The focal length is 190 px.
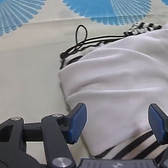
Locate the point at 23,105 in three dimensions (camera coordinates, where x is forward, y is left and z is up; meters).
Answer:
(0.304, 0.101, -0.037)

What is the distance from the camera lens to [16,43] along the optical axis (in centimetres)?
35.0

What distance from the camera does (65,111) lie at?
0.31 m

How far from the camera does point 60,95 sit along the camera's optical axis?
0.32 metres

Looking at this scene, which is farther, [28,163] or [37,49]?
[37,49]

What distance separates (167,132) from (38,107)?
0.800 feet

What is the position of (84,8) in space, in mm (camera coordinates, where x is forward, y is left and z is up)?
(425, 3, 176)

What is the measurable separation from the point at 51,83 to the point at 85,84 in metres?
0.11

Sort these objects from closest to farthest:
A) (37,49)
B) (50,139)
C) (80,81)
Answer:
(50,139)
(80,81)
(37,49)

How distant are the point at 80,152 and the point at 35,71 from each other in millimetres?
160

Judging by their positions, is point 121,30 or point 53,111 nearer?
point 53,111

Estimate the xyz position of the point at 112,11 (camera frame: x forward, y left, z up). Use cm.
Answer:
(43.6, -6.5, 17.5)

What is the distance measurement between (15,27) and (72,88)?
0.22 metres

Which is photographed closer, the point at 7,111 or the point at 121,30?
the point at 7,111

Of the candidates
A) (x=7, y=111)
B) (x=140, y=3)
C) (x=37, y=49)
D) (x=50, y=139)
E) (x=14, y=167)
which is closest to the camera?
(x=14, y=167)

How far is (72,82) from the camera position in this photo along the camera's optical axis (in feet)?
0.79

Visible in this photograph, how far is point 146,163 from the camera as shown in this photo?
62 mm

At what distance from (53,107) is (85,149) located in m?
0.09

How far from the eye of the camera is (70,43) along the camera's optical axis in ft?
1.22

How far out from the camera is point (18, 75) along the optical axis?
0.32 m

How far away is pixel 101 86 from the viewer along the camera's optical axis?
0.748 feet

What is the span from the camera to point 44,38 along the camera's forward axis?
1.207 feet
